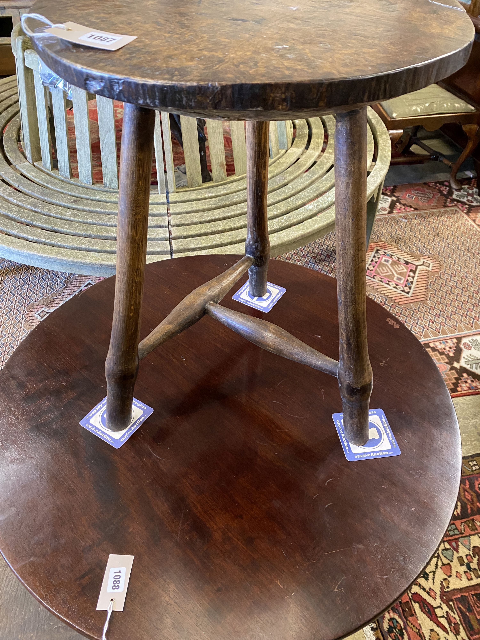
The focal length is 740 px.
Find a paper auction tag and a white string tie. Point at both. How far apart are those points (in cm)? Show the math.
Paper auction tag: pixel (91, 36), depth ≈ 80.7 cm
White string tie: pixel (42, 20), depth ≈ 86.6 cm
Difference in the image plane ≈ 8.1 cm
Depth difference = 86.6 − 80.7 = 5.9 cm
Straight-line distance = √(difference in the image plane² + depth difference²) = √(8.1² + 5.9²) = 10.0 cm
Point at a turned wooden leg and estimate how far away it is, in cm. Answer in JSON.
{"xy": [353, 271], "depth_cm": 91.0}
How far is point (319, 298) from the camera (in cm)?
135.8
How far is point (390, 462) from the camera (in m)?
1.063
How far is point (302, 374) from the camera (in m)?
1.216
